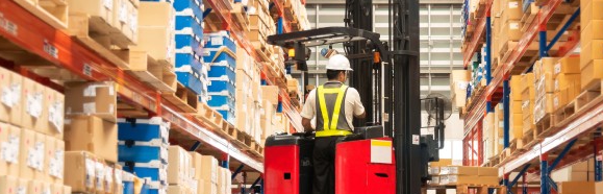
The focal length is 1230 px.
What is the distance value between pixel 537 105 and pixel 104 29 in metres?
5.70

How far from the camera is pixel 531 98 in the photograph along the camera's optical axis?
12.3 metres

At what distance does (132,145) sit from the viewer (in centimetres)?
864

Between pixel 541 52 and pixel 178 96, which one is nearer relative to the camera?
pixel 178 96

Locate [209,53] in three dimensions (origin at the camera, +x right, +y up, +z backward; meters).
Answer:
(-0.83, 0.39, -11.30)

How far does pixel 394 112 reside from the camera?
35.2 feet

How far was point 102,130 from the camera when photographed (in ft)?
24.0

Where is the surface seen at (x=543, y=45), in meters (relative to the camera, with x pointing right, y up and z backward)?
(2.38, 0.51, -11.95)

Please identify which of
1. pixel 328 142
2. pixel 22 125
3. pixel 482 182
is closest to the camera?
pixel 22 125

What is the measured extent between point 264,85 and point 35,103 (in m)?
11.4

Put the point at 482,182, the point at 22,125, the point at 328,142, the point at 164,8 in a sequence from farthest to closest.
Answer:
the point at 482,182 → the point at 328,142 → the point at 164,8 → the point at 22,125

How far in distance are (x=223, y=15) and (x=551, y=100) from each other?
3.22 metres

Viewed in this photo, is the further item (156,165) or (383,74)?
(383,74)

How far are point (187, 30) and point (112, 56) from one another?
199cm

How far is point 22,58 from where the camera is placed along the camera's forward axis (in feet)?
23.0

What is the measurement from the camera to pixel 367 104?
440 inches

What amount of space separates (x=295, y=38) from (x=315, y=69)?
14.3 meters

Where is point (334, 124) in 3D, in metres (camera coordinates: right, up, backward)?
(0.28, -0.23, -10.23)

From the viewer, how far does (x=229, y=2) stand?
38.9 feet

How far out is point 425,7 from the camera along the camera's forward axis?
2481cm

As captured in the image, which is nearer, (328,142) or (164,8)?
(164,8)

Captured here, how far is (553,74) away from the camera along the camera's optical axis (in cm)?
1096

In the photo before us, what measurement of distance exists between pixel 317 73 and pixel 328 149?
14476mm
